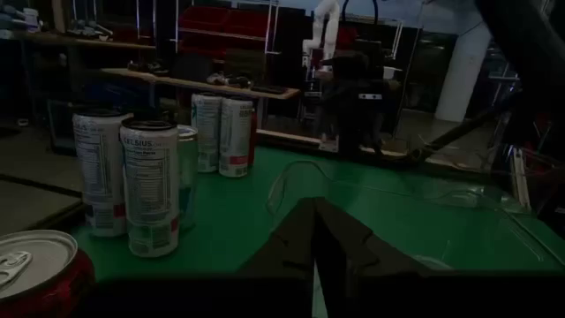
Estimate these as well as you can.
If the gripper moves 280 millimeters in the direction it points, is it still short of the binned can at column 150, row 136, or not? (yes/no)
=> No
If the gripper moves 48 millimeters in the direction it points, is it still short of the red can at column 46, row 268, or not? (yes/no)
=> No
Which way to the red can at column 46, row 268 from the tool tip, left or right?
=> Should be left.
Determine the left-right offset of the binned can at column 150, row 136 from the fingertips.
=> That's 0.143 meters to the left.
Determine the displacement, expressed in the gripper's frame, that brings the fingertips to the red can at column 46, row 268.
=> It's 0.139 meters to the left, 0.051 meters down and 0.027 meters forward.
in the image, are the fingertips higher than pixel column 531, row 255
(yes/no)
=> Yes.
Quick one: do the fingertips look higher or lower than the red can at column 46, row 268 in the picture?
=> The fingertips are higher in the picture.
